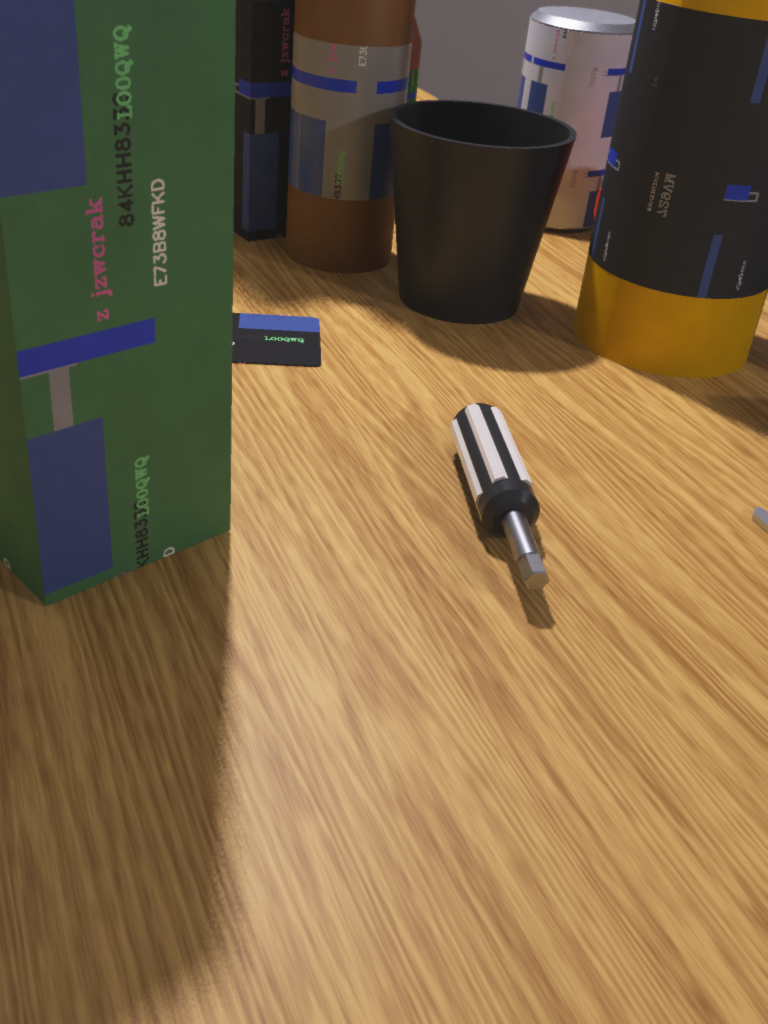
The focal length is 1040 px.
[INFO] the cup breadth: 75 mm
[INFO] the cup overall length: 117 mm
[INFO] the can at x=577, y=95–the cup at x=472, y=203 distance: 178 mm
